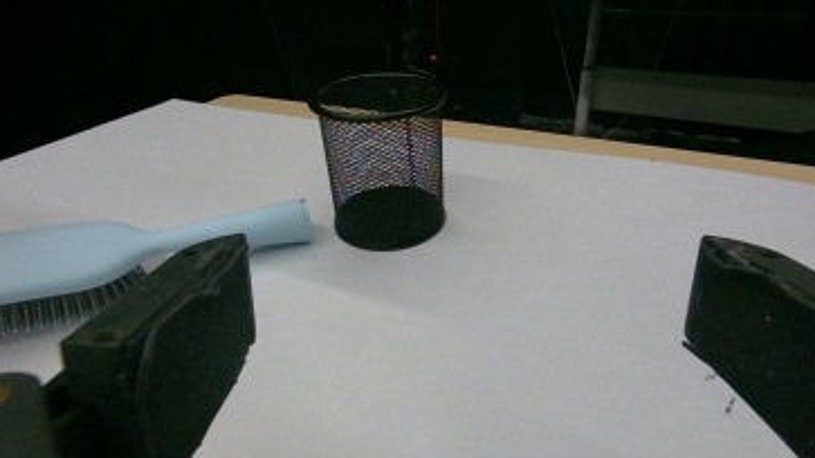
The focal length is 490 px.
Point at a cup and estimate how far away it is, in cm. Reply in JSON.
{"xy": [396, 198], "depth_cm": 31.7}
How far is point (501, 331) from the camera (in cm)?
26.5
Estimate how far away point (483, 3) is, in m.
1.805
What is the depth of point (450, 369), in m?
0.245
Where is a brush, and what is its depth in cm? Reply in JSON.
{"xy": [39, 277], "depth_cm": 26.6}
